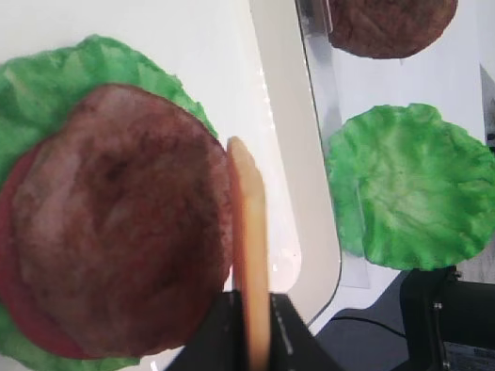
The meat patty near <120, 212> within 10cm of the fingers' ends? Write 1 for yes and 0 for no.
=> 1
